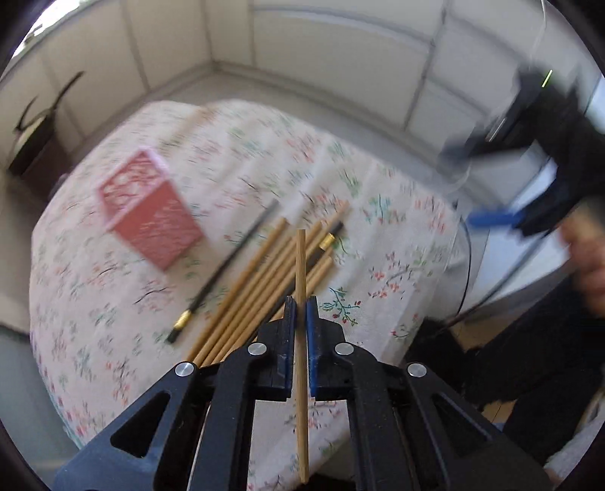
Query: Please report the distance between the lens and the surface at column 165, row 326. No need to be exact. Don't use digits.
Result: Twenty centimetres
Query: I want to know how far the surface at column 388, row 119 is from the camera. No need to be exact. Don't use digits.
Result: Sixty-six centimetres
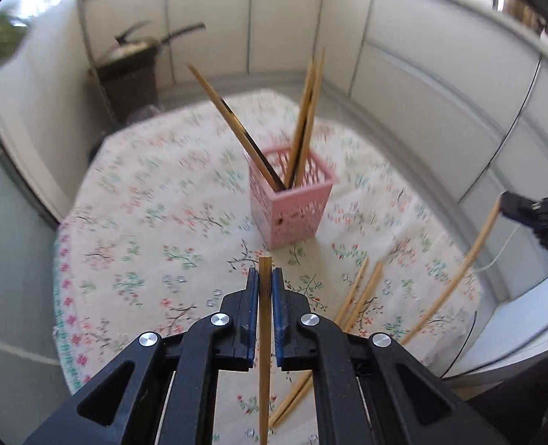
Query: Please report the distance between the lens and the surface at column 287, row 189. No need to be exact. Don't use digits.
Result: Twenty-seven centimetres
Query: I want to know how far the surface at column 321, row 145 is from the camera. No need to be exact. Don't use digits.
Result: Forty-three centimetres
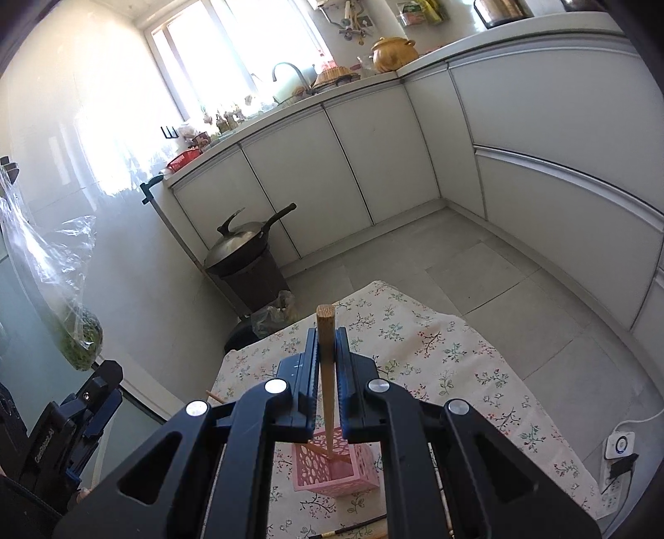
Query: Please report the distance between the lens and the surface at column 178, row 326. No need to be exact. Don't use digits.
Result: Seventy-eight centimetres
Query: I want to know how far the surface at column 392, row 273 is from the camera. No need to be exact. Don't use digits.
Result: One hundred six centimetres
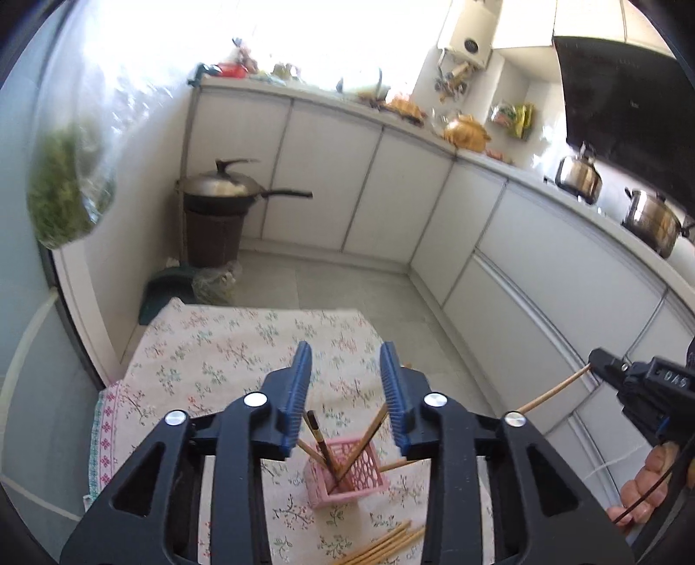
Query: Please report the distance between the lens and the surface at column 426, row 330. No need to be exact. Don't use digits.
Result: One hundred sixteen centimetres
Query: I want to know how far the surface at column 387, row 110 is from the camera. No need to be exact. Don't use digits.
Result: One hundred seventeen centimetres
